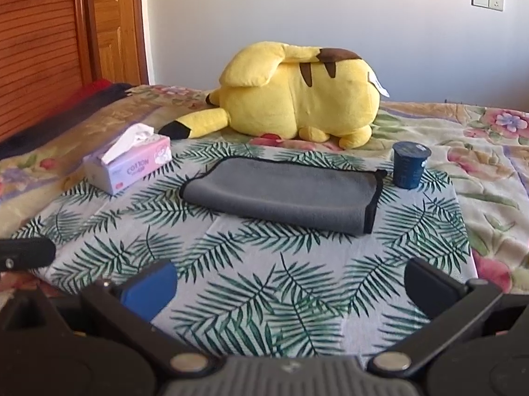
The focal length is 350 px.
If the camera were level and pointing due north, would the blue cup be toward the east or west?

East

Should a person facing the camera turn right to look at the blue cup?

No

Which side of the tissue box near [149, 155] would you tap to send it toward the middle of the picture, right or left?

Left

